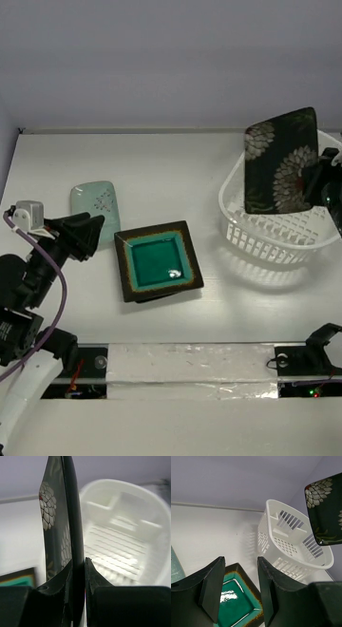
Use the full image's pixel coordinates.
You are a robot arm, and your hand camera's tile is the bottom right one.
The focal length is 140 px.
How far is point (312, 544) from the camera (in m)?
0.718
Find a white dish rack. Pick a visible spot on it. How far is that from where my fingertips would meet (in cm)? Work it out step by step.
Where the fingertips would meet: pixel (240, 558), depth ≈ 14.9 cm
White dish rack: pixel (291, 544), depth ≈ 80.2 cm
Forward = object depth − fingertip depth = 80.2 − 14.9 = 65.3 cm
Right of the fingertips ≈ 26.8 cm
Down from the fingertips ≈ -0.8 cm
Distance = √(forward² + right² + down²) = √(65.3² + 26.8² + (-0.8)²) = 70.6 cm
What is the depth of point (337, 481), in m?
0.391
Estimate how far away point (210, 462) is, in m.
0.600
